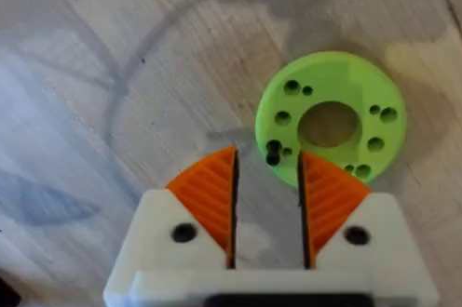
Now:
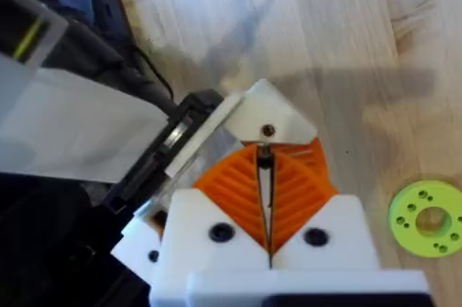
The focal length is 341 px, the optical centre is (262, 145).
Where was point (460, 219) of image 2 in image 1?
[375, 110]
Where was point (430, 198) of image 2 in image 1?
[308, 90]
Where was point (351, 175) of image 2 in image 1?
[172, 98]
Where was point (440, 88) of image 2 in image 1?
out of view
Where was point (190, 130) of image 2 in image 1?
moved
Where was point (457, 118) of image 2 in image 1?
out of view
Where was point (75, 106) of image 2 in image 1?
out of view
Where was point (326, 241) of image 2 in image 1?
on the gripper
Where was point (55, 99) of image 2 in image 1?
out of view
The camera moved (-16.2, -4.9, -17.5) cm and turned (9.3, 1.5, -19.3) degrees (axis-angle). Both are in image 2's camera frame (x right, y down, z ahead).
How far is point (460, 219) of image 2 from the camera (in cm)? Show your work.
In image 1: (375, 110)
Lens distortion: small
With the camera's turn undone = (375, 110) rotated by (-9.3, -1.5, 19.3) degrees = (362, 202)
Parallax in x = 362 - 460 = -98 px
Pixels from centre = 362 - 262 = 100 px
Depth = (focal length · move right - pixels from centre · move ahead) / parallax = (341 · (-16.2) - 100 · (-17.5)) / (-98) = (-5524.2 - (-1750)) / (-98) = -3774.2 / (-98) = 38.5 cm
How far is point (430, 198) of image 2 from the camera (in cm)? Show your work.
In image 1: (308, 90)
Lens distortion: small
With the camera's turn undone = (308, 90) rotated by (-9.3, -1.5, 19.3) degrees = (305, 161)
Parallax in x = 305 - 430 = -125 px
Pixels from centre = 305 - 262 = 43 px
Depth = (focal length · move right - pixels from centre · move ahead) / parallax = (341 · (-16.2) - 43 · (-17.5)) / (-125) = (-5524.2 - (-752.5)) / (-125) = -4771.7 / (-125) = 38.2 cm
